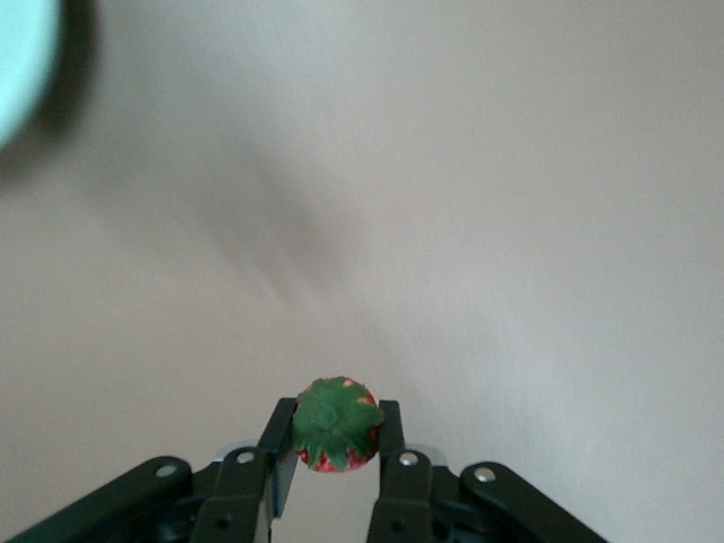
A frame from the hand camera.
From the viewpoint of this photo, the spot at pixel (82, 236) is 255 mm away.
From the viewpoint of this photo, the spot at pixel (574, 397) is 275 mm away.
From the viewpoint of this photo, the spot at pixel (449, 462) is 282 mm away.
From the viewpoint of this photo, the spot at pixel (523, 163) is 250 mm away.
